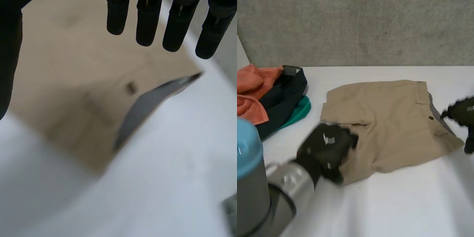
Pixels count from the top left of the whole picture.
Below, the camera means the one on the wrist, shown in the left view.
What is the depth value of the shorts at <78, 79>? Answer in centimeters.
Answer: Maybe 28.2 cm.
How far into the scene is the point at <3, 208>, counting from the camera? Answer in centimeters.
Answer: It's about 17.1 cm away.
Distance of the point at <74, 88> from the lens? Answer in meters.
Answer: I'd say 0.271 m.
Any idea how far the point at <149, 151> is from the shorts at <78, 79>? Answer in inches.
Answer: I'd say 5.2 in.
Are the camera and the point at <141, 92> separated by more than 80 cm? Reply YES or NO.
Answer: NO.
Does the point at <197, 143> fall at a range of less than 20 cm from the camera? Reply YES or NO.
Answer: NO.
